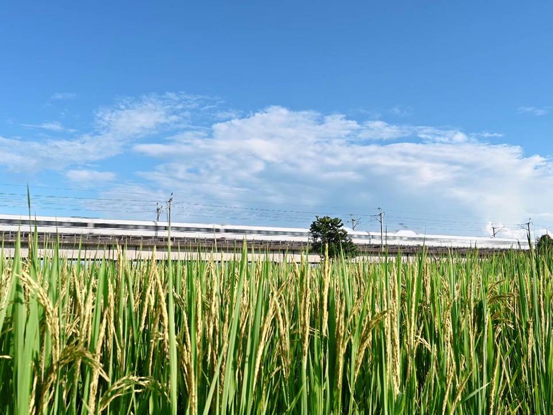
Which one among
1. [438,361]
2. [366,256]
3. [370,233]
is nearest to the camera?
[438,361]

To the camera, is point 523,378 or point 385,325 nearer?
point 385,325

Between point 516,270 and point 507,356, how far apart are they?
2.06 m

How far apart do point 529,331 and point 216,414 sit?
6.14 feet

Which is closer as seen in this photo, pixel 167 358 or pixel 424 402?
pixel 167 358

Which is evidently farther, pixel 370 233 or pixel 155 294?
pixel 370 233

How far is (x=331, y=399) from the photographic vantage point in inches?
66.1

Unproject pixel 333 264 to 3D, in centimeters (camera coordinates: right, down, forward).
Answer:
(45, 45, 356)

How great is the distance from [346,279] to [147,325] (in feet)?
2.82

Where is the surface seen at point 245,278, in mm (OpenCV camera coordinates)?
(-110, 255, 1605)

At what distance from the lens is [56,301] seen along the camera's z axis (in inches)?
52.9

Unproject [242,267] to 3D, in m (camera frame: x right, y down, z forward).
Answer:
(-0.11, 0.20, 1.50)

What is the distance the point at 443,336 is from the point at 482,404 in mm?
352

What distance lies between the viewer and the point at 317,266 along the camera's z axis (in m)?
3.66

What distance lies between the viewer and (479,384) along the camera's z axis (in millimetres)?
1925

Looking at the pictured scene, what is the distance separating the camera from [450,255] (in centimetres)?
378

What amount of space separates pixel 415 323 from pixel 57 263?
1404 mm

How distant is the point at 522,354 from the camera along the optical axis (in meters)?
2.41

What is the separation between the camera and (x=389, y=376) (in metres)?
1.55

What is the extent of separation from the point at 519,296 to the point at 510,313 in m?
0.15

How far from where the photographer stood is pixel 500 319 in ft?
7.69

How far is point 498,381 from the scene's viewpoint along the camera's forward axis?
2.21 metres

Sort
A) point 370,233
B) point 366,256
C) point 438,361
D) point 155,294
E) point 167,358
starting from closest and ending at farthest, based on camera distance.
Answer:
point 167,358, point 155,294, point 438,361, point 366,256, point 370,233
